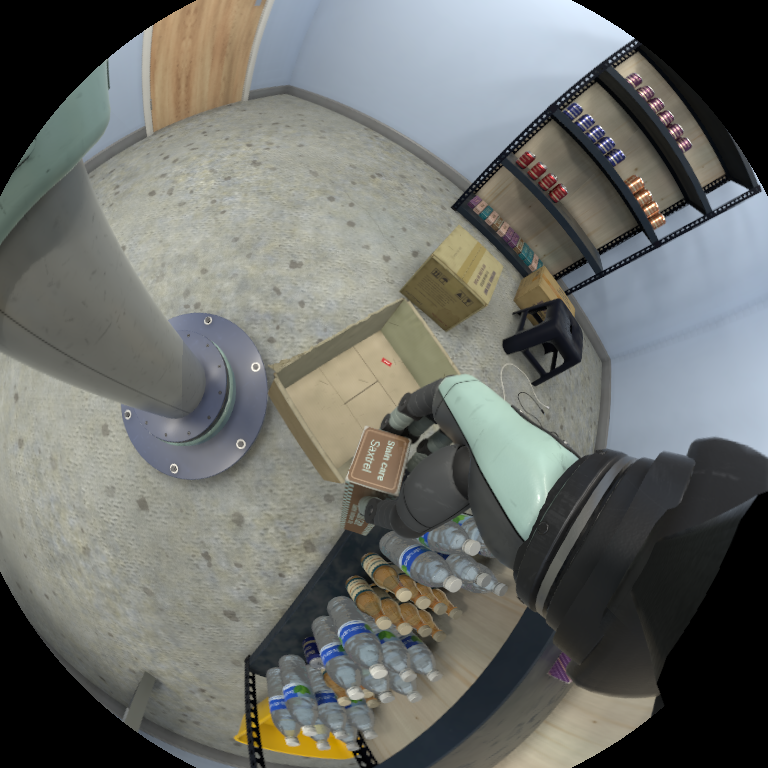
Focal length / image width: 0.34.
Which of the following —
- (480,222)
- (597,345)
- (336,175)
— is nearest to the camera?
(336,175)

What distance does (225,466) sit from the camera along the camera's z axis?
22.21 inches

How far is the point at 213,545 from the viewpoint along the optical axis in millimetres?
522

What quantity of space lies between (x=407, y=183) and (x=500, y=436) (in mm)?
1668

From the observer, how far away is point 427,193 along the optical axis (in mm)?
1260

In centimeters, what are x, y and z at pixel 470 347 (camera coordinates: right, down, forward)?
(37.1, -15.7, 105.6)

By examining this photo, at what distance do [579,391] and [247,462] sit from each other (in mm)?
1943

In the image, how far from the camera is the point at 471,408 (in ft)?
0.34

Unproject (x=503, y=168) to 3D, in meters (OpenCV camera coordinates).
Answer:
(0.786, -1.417, 1.142)

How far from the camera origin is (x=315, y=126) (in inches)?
42.70

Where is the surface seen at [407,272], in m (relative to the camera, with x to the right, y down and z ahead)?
(0.099, -0.470, 1.014)

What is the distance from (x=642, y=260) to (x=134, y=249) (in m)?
2.81

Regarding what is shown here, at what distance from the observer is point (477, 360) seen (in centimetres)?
105.6

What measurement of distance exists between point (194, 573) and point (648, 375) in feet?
9.28

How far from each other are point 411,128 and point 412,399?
2.13 meters

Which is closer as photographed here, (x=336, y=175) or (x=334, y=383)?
(x=334, y=383)

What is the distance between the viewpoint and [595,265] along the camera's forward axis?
1.03 metres

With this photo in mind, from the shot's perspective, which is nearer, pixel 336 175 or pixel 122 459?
pixel 122 459

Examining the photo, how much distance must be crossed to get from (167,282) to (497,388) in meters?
1.38

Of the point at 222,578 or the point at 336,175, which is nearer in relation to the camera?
the point at 222,578

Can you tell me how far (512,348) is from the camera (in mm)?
1112

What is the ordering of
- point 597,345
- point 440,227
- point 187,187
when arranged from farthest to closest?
point 597,345 > point 440,227 > point 187,187

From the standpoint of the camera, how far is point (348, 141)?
1146mm
